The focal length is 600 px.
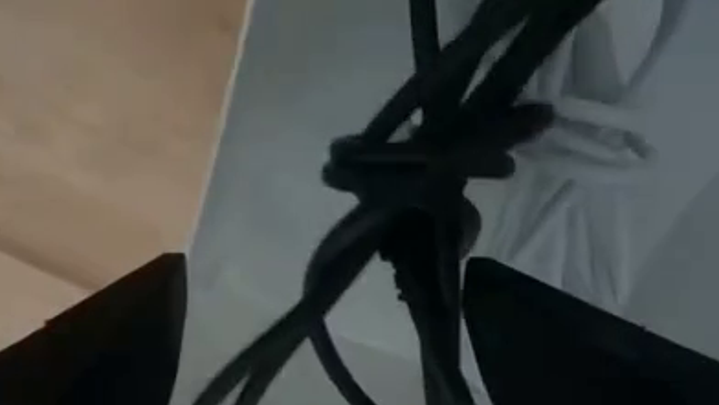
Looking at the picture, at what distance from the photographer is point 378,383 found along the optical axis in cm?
23.2

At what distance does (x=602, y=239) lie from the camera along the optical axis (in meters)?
0.193

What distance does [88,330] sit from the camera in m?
0.070

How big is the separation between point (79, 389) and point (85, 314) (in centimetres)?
1.8

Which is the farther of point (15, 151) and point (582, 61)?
point (15, 151)

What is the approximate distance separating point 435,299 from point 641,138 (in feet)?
0.292

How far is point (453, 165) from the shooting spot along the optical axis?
0.125m

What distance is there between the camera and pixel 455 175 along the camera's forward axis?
125 mm

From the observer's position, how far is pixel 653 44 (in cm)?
16.3

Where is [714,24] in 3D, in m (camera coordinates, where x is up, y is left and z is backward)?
(0.045, -0.089, -0.160)

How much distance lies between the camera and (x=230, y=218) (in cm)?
19.9

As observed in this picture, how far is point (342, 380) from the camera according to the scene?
23.2 centimetres

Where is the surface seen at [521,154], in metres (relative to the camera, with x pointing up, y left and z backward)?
(0.014, -0.046, -0.178)

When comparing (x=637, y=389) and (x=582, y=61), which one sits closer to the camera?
(x=637, y=389)

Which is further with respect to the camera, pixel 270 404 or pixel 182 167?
pixel 270 404

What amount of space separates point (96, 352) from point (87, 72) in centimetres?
13.7

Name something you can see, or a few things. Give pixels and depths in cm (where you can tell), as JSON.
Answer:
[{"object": "knot", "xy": [411, 176], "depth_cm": 12.0}, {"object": "white cable", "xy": [589, 151]}]

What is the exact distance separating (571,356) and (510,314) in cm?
1.4
